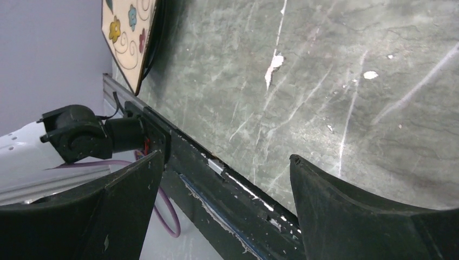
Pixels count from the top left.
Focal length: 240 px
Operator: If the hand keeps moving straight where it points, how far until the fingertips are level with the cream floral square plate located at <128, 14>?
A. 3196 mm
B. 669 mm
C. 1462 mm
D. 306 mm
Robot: D.
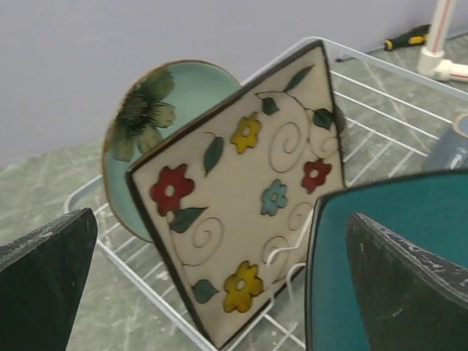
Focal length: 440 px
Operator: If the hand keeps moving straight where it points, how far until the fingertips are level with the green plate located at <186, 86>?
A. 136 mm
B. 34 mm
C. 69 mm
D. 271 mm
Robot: D.
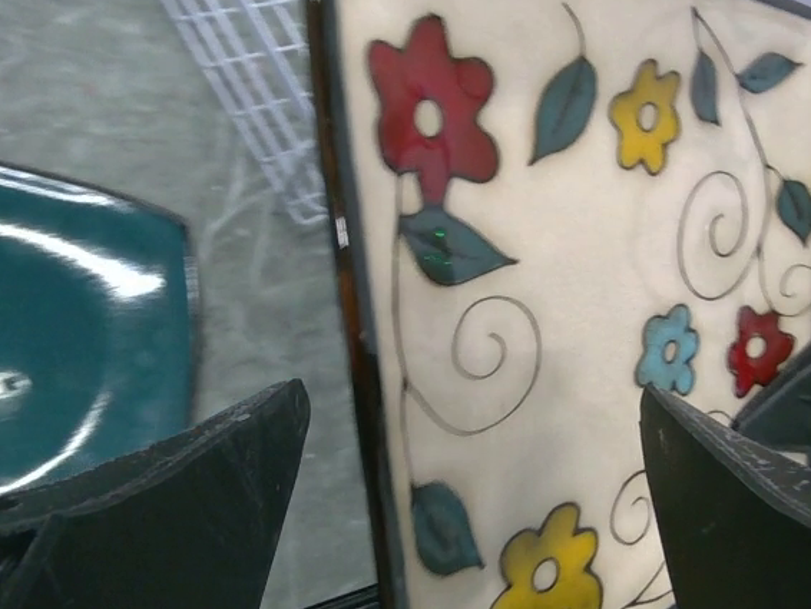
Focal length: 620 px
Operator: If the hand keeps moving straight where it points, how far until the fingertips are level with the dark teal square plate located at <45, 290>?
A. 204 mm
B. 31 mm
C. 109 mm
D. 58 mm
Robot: C.
